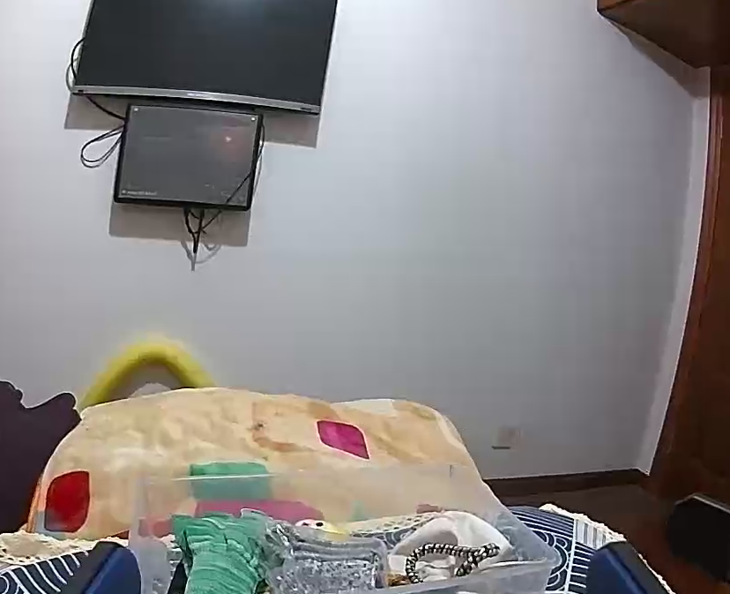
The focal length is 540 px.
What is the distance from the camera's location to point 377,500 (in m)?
0.42

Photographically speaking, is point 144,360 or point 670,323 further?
point 670,323

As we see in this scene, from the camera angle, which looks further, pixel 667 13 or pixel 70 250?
pixel 667 13

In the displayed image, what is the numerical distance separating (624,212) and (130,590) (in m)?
2.29

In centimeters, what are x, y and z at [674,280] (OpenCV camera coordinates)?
(141.2, -12.9, 220.3)

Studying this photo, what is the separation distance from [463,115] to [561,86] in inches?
18.33

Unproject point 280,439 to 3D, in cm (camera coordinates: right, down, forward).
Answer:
(-13.1, 21.8, 80.8)

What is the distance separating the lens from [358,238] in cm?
170.0

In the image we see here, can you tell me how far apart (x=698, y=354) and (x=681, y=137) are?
99.3 cm

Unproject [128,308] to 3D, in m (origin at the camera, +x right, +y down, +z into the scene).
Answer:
(-0.696, 0.014, 1.497)

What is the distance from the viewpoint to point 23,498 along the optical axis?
601 mm

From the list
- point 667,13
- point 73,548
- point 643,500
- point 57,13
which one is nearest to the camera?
point 73,548

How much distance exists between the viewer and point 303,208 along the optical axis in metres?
1.63

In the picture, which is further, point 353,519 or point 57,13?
point 57,13

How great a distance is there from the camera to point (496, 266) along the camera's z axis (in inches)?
73.89

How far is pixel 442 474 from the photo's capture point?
1.412ft

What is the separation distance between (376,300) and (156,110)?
900mm

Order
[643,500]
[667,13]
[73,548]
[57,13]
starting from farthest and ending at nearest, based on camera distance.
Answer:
[643,500], [667,13], [57,13], [73,548]

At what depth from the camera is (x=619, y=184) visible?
2020mm

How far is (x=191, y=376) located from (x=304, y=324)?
15.09 inches

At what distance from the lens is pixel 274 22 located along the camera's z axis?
1.46 metres

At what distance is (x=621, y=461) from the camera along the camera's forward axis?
2254 mm

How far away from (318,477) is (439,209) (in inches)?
57.72
